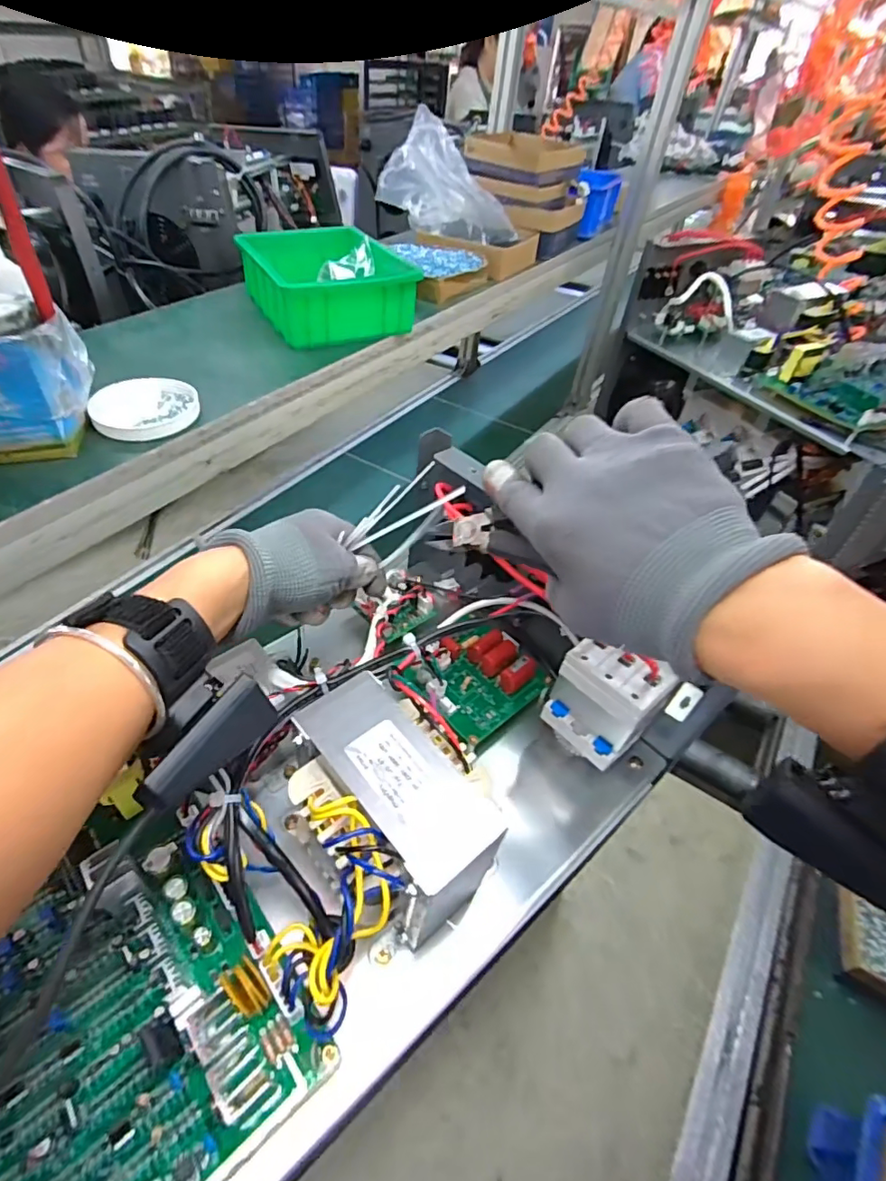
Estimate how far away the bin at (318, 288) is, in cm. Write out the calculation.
Edges: (246, 291), (423, 278)
Physical span ≈ 23.6 cm
Span in the image = √((423 - 246)² + (291 - 278)²) = 177 px
Focal length ≈ 540 px
Distance from the camera = focal length · physical span / span in the image = 540 · 23.6 / 177 = 72.0 cm
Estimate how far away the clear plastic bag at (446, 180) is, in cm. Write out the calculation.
Edges: (416, 109), (512, 243)
Physical span ≈ 27.1 cm
Span in the image = √((512 - 416)² + (243 - 109)²) = 165 px
Distance from the camera = focal length · physical span / span in the image = 540 · 27.1 / 165 = 88.7 cm
